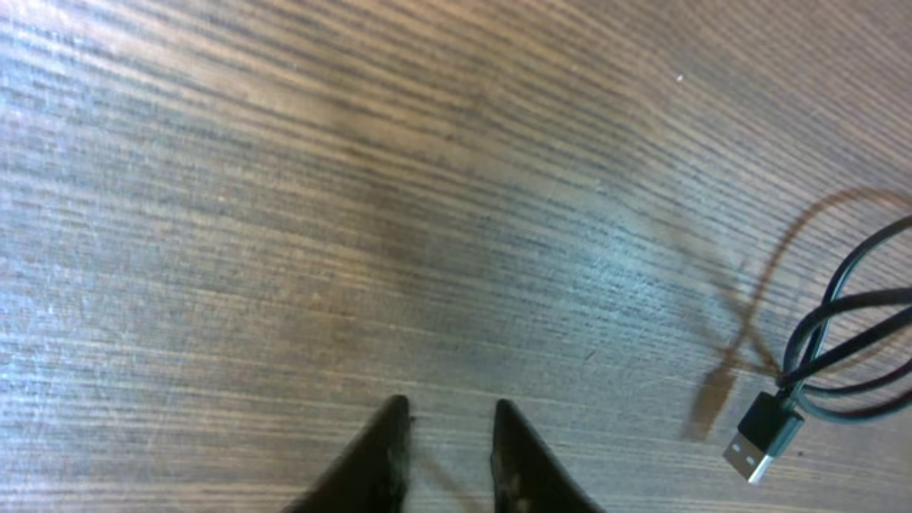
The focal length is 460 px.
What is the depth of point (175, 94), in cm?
8.4
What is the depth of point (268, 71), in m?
0.088
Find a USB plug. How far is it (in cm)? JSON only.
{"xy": [771, 422], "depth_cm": 15.6}
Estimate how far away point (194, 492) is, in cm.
11.1
